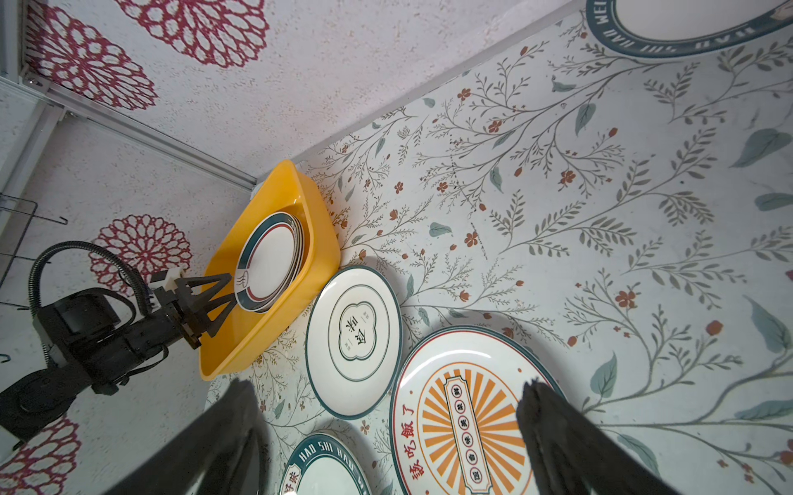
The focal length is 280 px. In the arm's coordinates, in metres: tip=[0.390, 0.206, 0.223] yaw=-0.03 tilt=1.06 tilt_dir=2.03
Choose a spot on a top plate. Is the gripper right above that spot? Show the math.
Top plate: at (323, 470)
Going straight down, the gripper lands at: (540, 379)
Error right in the picture ≈ -0.275 m
Error up in the picture ≈ -0.101 m
Picture right, in the arm's axes = (cos(yaw), sin(yaw)) = (cos(-0.03), sin(-0.03)) = (1.000, -0.030)
Picture up, in the arm's axes = (-sin(yaw), cos(yaw)) = (0.030, 1.000)
Move = error right × picture right + error up × picture up = -0.275 × (1.000, -0.030) + (-0.101) × (0.030, 1.000) = (-0.278, -0.093) m
New position = tip + move = (0.390, 0.206) + (-0.278, -0.093) = (0.112, 0.113) m
Length of the move = √((-0.278)² + (-0.093)²) = 0.293 m
Lined up (within 0.02 m)? 0.293 ≥ 0.02, so no
